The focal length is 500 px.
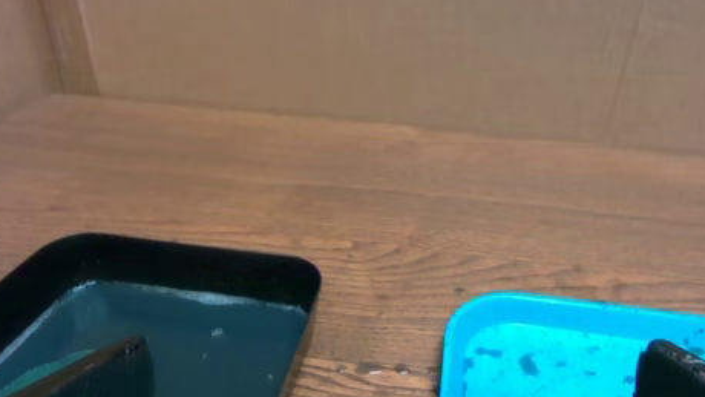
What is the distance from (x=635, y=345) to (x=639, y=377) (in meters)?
0.26

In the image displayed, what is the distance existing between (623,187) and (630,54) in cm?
15.5

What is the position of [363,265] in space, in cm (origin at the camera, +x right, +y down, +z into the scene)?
(1.0, 5.1, 38.2)

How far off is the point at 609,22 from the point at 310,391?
475mm

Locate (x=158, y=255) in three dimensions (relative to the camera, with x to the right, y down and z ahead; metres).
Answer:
(-0.127, 0.037, 0.340)

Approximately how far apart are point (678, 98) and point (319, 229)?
43.2cm

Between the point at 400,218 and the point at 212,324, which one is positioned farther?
the point at 400,218

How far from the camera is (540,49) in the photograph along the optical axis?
0.54m

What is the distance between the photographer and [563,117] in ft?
1.86

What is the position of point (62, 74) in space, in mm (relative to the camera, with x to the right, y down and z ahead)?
(-388, -167, 696)

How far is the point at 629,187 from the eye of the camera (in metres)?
0.48

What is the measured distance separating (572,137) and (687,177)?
13.1 cm

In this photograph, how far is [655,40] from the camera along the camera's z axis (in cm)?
50.3

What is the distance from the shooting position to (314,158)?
0.54 metres

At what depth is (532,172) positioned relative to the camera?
509mm

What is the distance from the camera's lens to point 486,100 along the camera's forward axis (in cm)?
57.7

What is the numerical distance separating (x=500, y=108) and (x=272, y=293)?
0.38m

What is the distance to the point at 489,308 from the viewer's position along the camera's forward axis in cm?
32.0

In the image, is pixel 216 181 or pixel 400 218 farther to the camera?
pixel 216 181

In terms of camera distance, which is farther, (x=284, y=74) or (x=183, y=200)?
(x=284, y=74)

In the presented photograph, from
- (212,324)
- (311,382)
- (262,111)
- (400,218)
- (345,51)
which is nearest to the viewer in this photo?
(311,382)

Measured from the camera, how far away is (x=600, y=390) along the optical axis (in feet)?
0.91

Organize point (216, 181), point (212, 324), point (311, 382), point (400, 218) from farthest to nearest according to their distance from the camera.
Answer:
point (216, 181) → point (400, 218) → point (212, 324) → point (311, 382)
